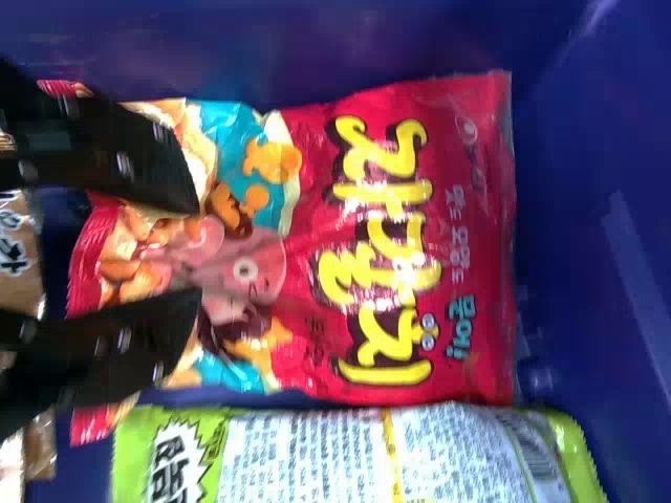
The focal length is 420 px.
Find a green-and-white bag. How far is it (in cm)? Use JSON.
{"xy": [358, 457], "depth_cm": 17.8}
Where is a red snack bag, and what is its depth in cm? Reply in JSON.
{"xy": [420, 253], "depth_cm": 19.7}
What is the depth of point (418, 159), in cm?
20.3
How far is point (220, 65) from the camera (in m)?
0.190
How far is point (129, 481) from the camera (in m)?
0.193
